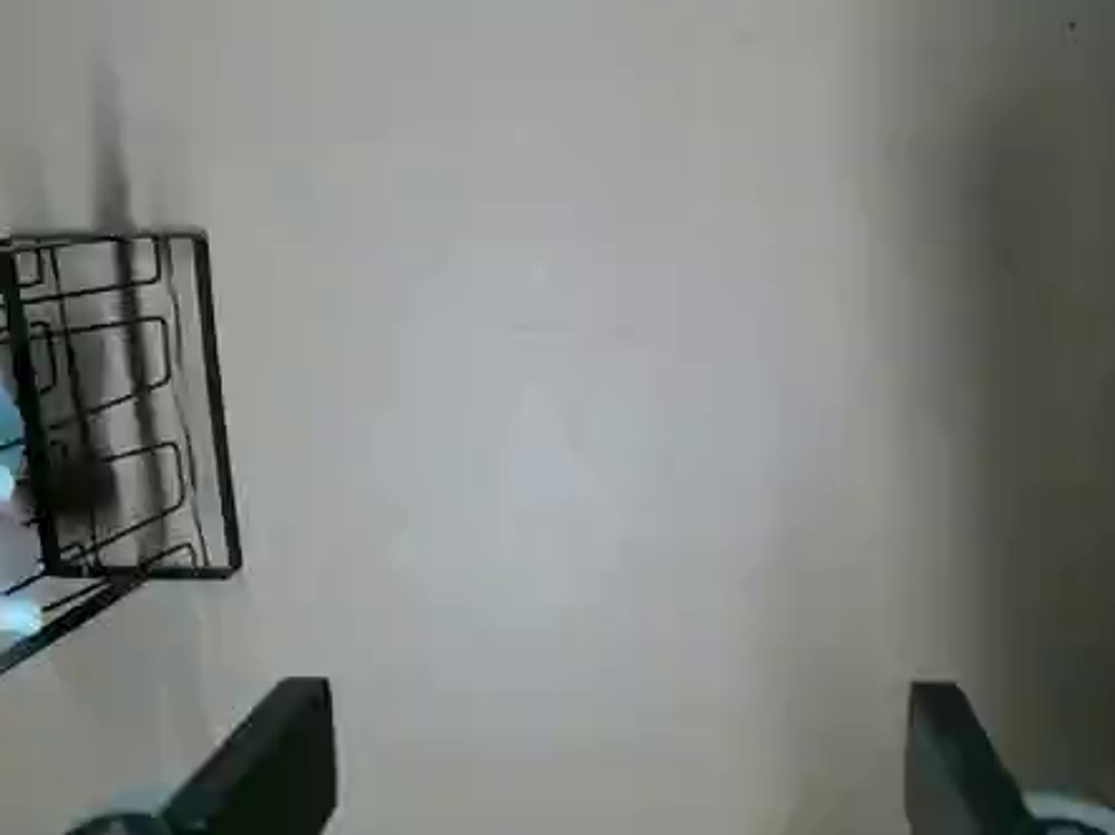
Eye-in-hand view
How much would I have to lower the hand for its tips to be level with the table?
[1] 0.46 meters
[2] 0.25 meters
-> 1
